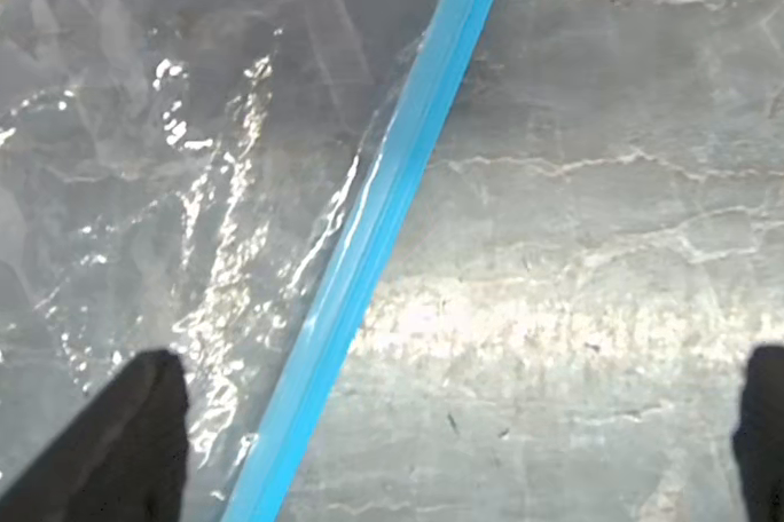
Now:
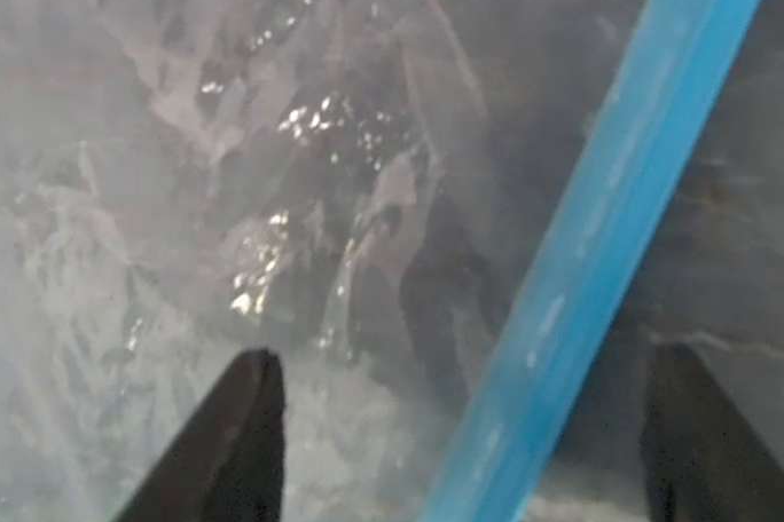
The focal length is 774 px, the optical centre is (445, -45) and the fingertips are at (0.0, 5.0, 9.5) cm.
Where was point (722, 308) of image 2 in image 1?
[486, 140]
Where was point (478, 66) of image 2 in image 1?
[352, 13]
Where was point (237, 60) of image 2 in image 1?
[178, 19]
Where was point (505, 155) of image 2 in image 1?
[367, 67]
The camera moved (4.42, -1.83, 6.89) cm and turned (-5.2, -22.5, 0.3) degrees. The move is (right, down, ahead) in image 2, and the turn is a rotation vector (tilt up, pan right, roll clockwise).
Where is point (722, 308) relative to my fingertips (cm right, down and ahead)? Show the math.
Same point in image 1: (486, 140)
Lens distortion: small
With the camera's turn undone = (486, 140) rotated by (5.2, 22.5, -0.3) degrees = (812, 81)
Disparity in y = 81 - 308 = -227 px
Pixels from centre = 81 - (-45) = 126 px
Depth = (focal length * move down - pixels from centre * move ahead) / disparity = (774 * (-1.83) - 126 * 6.89) / (-227) = (-1416.42 - 868.14) / (-227) = -2284.56 / (-227) = 10.1 cm
Right of the camera: about 3.6 cm
Down from the camera: about 4.3 cm
Offset = (right, down, depth) - fingertips = (3.6, 4.3, 10.1) - (0.0, 5.0, 9.5) = (3.6, -0.7, 0.6) cm
Between the fingers? maybe
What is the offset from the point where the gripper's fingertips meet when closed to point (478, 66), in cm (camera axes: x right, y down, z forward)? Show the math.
Same point in image 1: (352, 13)
Lens distortion: small
With the camera's turn undone = (352, 13) rotated by (5.2, 22.5, -0.3) degrees = (662, -58)
Disparity in x = 662 - 478 = 184 px
Pixels from centre = 662 - 445 = 217 px
Depth = (focal length * move right - pixels from centre * move ahead) / disparity = (774 * 4.42 - 217 * 6.89) / 184 = (3421.08 - 1495.13) / 184 = 1925.95 / 184 = 10.5 cm
Right of the camera = (x - centre x) * depth / focal length = (478 - 445) * 10.5 / 774 = 0.4 cm
Down from the camera = (y - centre y) * depth / focal length = (66 - (-45)) * 10.5 / 774 = 1.5 cm
Offset = (right, down, depth) - fingertips = (0.4, 1.5, 10.5) - (0.0, 5.0, 9.5) = (0.4, -3.5, 1.0) cm
Between the fingers? no
